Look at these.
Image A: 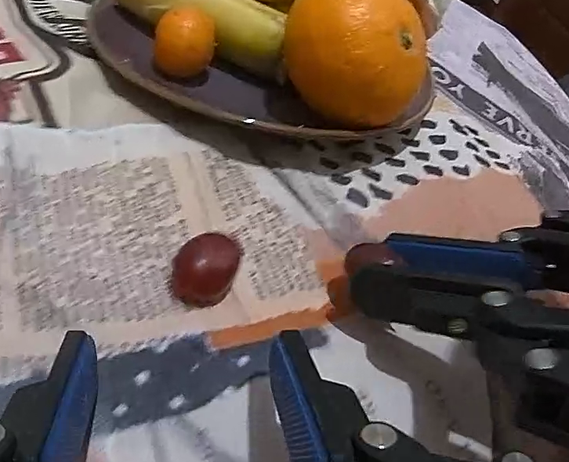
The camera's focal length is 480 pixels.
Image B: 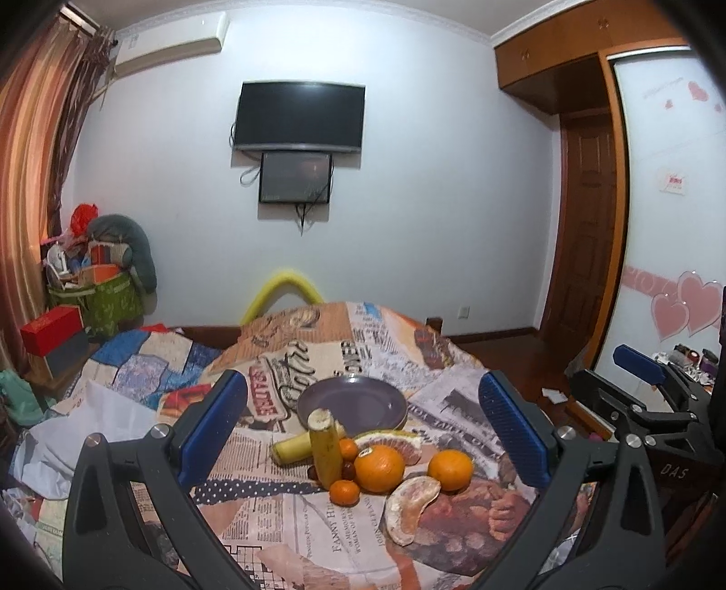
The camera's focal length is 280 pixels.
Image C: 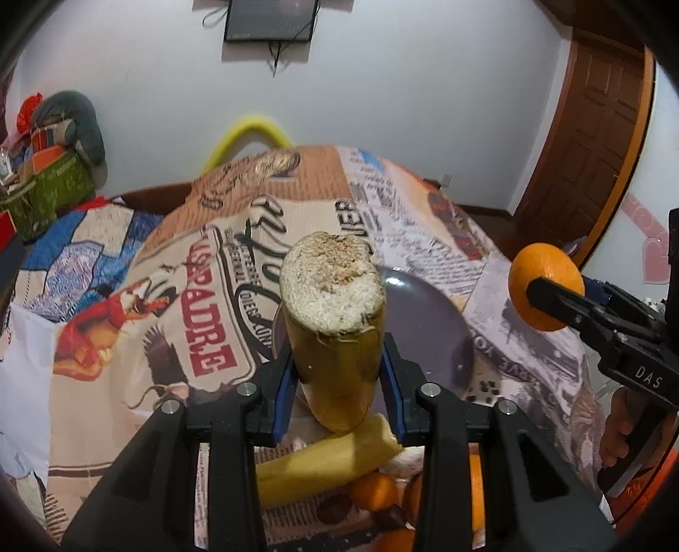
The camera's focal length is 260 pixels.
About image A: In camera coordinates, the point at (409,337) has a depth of 167 mm.
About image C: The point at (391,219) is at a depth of 456 mm.
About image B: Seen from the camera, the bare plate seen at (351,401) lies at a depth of 493 mm.
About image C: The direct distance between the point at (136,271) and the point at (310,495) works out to 392 mm.
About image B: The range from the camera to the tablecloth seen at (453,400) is 508 mm.
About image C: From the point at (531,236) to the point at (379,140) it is 1509 mm.
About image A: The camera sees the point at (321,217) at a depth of 195 mm.
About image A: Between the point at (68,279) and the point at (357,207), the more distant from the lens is the point at (357,207).
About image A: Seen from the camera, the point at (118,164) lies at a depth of 174 mm.
